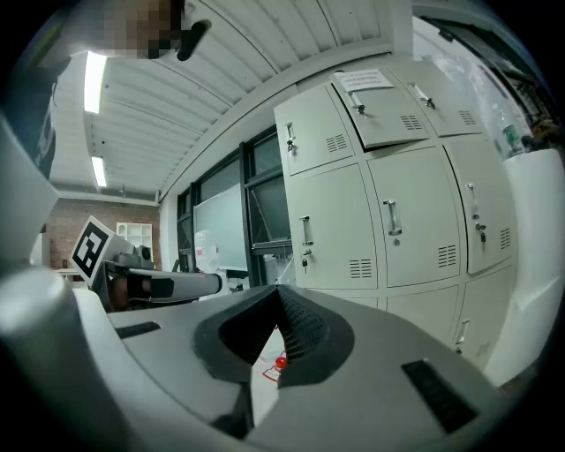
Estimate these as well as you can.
Tell me the distance between the camera and pixel 282,182. [metres] Leave out the unit.
1.49
Tell me the distance between the camera and pixel 201,221. [metres] Leave out the unit.
2.46
Tell me the distance between the camera and pixel 227,182. [metres] Leave out the unit.
2.14
Tell me the distance between the camera and pixel 221,192. [metres] Leave out the unit.
2.14
Tell me the distance between the camera and pixel 367,257. [metres] Leave out the unit.
0.37
Tell me the distance between the camera and pixel 361,230. [metres] Leave out the unit.
0.39
Straight-line distance, pixel 335,172 to pixel 221,192 in metres? Leave out the unit.
2.12
